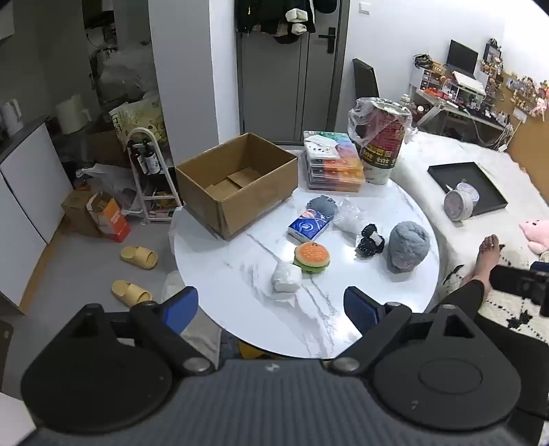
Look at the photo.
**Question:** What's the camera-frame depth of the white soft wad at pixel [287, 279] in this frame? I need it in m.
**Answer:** 0.390 m

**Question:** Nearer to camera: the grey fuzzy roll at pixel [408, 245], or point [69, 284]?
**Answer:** the grey fuzzy roll at pixel [408, 245]

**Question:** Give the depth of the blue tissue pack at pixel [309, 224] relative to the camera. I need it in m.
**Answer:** 0.481 m

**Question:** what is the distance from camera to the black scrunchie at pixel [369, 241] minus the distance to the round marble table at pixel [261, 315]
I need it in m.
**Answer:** 0.078 m

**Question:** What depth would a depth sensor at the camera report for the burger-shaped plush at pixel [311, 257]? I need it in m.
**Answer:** 0.418 m

